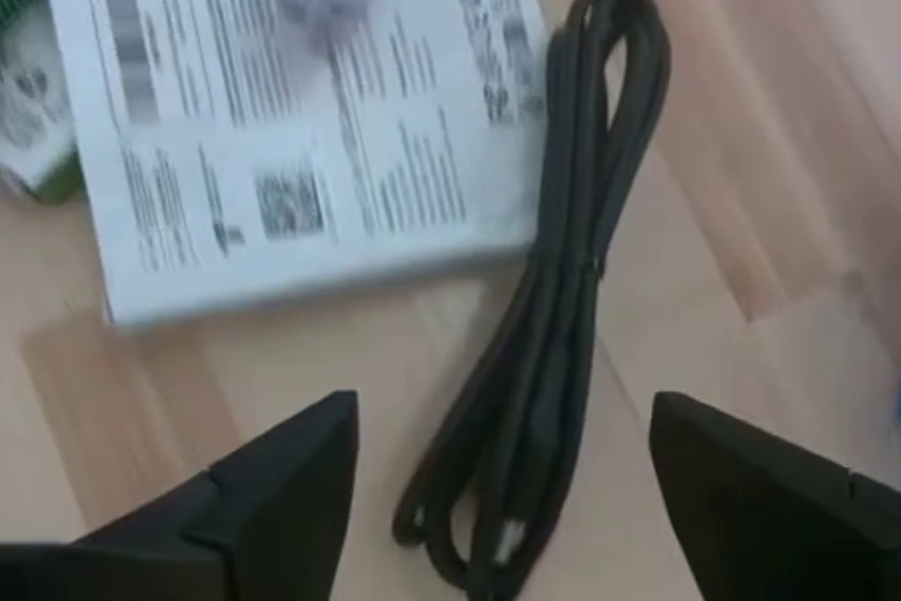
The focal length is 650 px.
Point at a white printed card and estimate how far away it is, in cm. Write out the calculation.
Position in the image: (306, 130)
Edges: (79, 135), (545, 52)
Span in pixels = sqrt((545 - 79)^2 + (135 - 52)^2) = 473 px
True span: about 11.2 cm
Depth = focal length * true span / span in pixels = 650 * 11.2 / 473 = 15.4 cm
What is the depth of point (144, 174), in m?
0.135
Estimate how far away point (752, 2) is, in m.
0.210
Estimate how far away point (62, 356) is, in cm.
15.0
